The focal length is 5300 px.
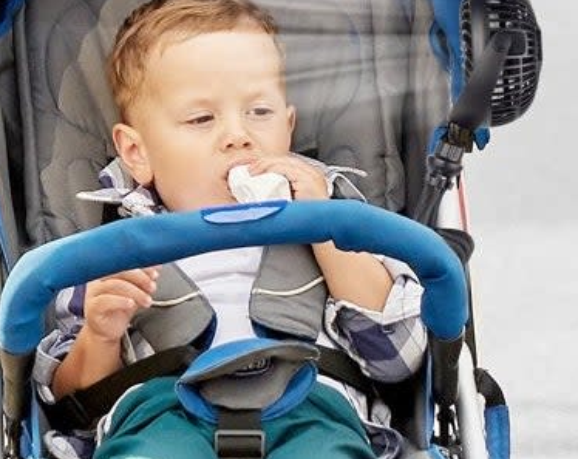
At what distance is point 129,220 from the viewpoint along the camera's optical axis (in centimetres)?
748

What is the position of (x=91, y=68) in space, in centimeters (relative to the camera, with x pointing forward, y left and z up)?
(945, 35, 29)

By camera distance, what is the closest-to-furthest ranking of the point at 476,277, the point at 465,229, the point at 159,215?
the point at 159,215, the point at 465,229, the point at 476,277

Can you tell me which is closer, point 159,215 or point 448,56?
point 159,215

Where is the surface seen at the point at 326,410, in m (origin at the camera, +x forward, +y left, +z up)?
(7.94, -0.06, -0.27)

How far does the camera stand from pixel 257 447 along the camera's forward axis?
7779 mm

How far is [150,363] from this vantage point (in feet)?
26.5

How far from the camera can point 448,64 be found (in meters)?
9.16

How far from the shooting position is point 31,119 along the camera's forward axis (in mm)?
9328

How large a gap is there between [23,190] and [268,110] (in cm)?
72

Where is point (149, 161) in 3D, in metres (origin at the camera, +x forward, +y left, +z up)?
(8.78, 0.23, 0.11)

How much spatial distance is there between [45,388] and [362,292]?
51 cm

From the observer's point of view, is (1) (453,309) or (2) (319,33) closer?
(1) (453,309)

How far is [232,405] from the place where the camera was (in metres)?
7.84

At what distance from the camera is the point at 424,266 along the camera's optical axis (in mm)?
7561

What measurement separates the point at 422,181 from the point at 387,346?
101cm

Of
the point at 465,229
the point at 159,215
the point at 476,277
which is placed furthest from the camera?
the point at 476,277

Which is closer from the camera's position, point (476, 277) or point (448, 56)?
point (448, 56)

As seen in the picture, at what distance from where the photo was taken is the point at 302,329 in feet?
26.8

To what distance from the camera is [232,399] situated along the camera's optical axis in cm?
785

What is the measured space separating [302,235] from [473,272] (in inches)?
282

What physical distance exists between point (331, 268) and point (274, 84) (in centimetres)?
55

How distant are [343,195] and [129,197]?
0.37m
